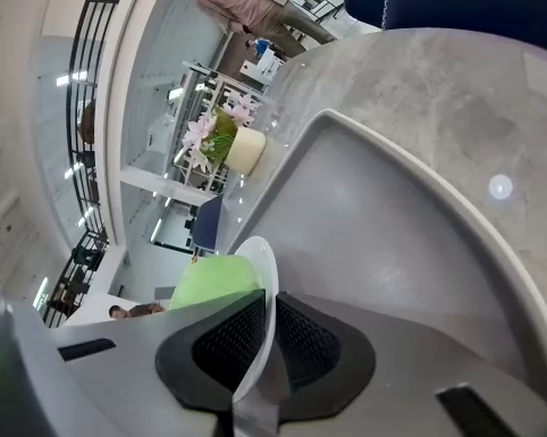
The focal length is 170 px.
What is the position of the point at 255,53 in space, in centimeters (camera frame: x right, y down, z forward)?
(-54.9, -548.5, 427.6)

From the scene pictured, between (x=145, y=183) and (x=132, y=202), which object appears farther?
(x=132, y=202)

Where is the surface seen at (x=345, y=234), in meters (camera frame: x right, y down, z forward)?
(0.054, 0.012, 0.122)

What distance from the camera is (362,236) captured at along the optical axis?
10.9 centimetres

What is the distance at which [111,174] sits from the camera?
227.3 centimetres

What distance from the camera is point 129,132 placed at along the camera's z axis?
213.7 cm

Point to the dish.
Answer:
(266, 263)

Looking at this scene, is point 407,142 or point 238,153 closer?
point 407,142

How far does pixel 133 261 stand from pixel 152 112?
13.635ft

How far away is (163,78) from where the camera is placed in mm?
2398

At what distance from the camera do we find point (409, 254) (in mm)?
79

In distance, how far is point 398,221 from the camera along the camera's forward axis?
0.089 meters

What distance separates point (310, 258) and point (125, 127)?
3261 mm

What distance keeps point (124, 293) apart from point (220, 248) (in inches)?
209.12

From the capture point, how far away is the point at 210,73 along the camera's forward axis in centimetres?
167.4

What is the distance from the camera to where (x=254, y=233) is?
0.872ft

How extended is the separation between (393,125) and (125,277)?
5929mm

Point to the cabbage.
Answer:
[215,284]

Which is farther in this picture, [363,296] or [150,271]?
[150,271]
